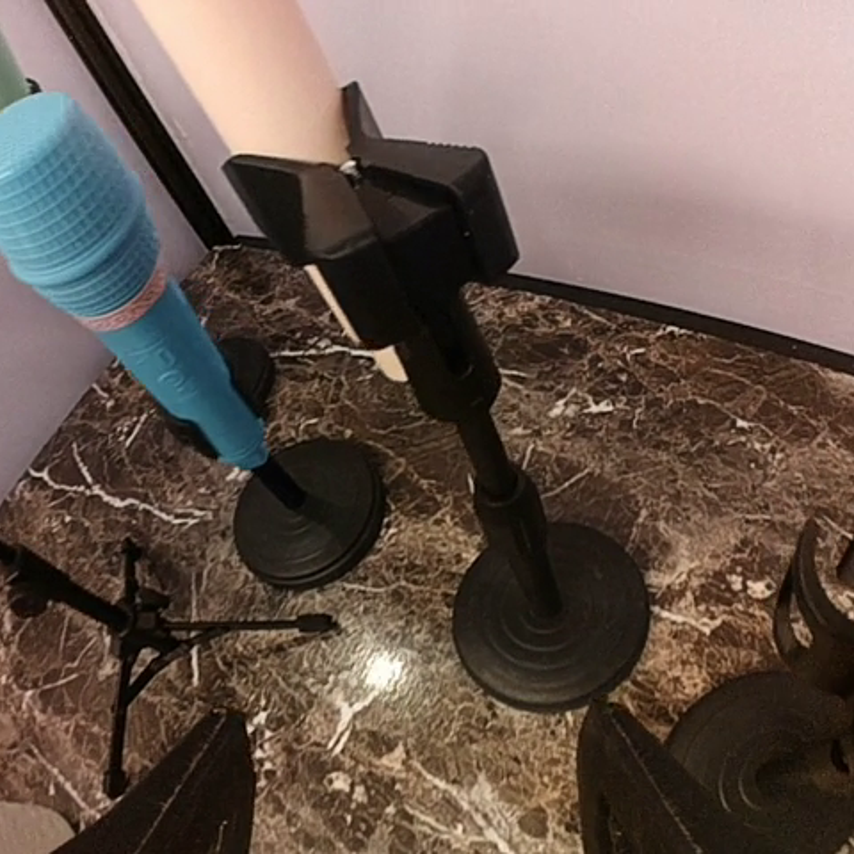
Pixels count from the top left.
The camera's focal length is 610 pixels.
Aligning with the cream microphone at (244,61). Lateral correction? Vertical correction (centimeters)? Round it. left by 4 / up by 11
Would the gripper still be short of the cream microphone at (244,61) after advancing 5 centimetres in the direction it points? Yes
